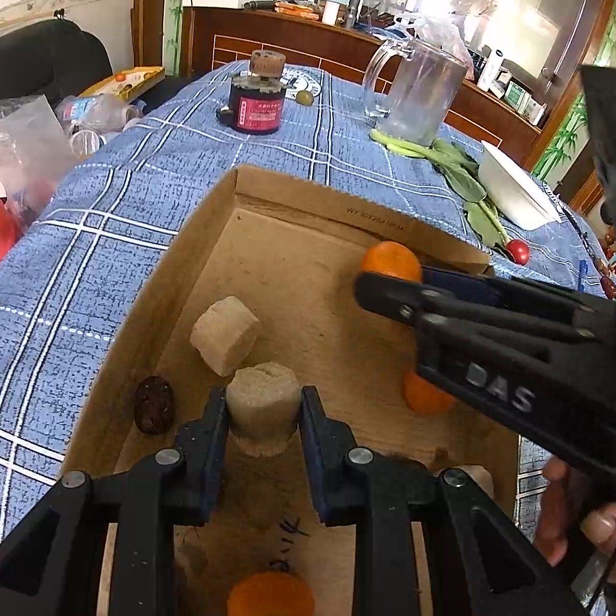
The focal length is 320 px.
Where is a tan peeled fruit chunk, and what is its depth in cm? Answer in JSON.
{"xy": [224, 336], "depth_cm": 14.0}
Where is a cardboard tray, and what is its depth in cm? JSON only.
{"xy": [281, 243], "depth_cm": 21.2}
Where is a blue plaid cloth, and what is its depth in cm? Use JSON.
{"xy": [27, 357], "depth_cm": 14.0}
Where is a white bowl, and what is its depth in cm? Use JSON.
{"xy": [504, 180], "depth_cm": 26.8}
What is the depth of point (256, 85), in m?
0.250
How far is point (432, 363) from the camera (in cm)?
7.6
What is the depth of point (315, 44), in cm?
65.7
